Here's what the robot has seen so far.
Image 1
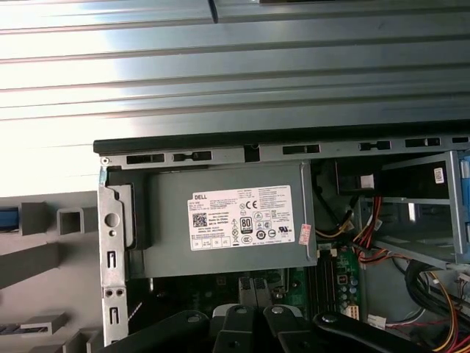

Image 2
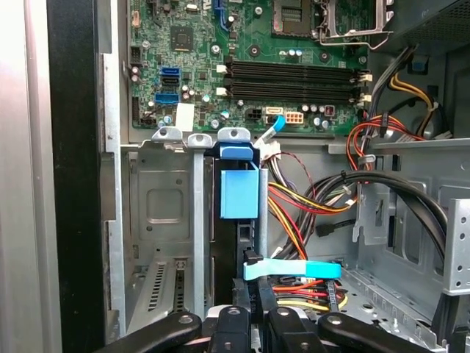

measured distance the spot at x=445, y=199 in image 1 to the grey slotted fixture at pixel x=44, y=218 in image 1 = 42.7 cm
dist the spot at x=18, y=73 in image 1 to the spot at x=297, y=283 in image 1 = 44.7 cm
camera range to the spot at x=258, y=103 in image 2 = 29.3 cm
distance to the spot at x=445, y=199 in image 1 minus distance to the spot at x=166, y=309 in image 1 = -11.5 cm
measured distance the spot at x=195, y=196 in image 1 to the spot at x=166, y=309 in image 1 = 20.0 cm
